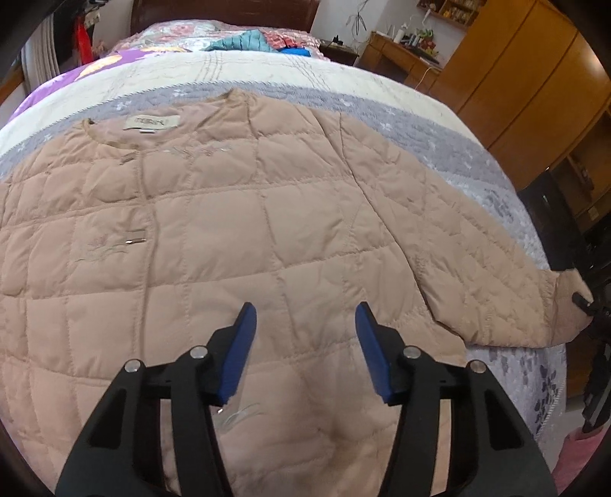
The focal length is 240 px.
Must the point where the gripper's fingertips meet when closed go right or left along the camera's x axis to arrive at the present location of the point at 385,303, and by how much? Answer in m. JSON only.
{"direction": "right", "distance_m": 0.057}

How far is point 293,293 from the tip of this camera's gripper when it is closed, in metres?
0.018

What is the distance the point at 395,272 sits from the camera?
17.3 cm

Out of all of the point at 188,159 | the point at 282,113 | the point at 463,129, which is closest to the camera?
the point at 188,159

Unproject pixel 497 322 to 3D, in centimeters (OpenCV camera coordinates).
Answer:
(21.0, 7.8, 18.5)

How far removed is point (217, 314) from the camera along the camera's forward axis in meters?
0.126

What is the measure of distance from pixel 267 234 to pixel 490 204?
0.351m

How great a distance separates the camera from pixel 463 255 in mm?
207

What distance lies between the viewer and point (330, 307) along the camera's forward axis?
5.78 inches

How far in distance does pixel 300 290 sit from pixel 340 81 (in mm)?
359

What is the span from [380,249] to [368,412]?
0.121 m

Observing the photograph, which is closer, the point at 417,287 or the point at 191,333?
the point at 191,333

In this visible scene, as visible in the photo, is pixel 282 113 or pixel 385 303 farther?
pixel 282 113

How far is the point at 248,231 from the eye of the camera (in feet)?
0.504

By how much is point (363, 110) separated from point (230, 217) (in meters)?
0.251

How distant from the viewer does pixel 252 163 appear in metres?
0.180

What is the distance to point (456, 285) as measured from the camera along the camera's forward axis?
18.7cm

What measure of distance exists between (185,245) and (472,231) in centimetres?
29.5

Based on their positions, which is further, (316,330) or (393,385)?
(316,330)

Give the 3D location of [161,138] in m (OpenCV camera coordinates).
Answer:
(-0.134, -0.104, 0.168)

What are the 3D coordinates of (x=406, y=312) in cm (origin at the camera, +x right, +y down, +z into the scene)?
(7.5, 4.6, 16.0)

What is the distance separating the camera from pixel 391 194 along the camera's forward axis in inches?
8.25

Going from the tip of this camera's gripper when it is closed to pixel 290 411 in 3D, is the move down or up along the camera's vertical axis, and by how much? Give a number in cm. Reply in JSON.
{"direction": "down", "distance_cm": 5.8}

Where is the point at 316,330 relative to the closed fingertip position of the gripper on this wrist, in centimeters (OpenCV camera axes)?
(0.6, 1.4, 0.8)

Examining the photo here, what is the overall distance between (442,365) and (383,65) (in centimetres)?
268.5

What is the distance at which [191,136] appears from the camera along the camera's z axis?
177 millimetres

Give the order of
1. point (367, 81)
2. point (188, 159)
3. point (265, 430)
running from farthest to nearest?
point (367, 81) > point (188, 159) > point (265, 430)
